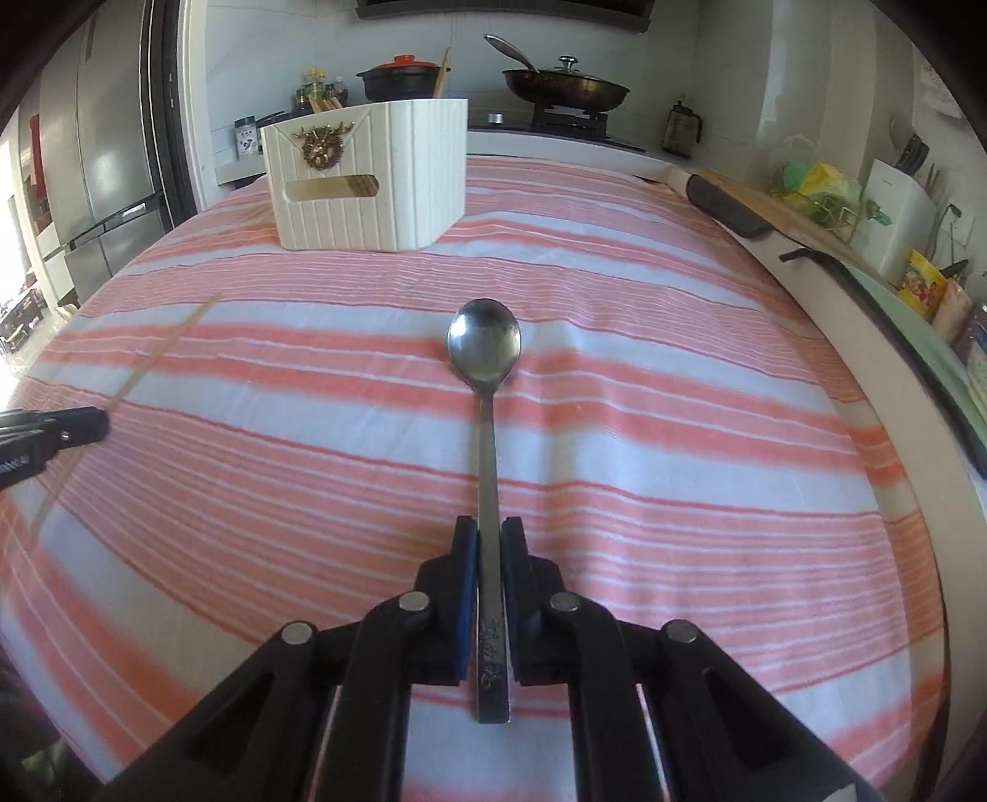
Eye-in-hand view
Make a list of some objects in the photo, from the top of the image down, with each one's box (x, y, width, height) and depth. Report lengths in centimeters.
- white storage box: [262, 99, 206, 153]; 22.8 cm
- gas stove: [468, 105, 177, 48]; 69.6 cm

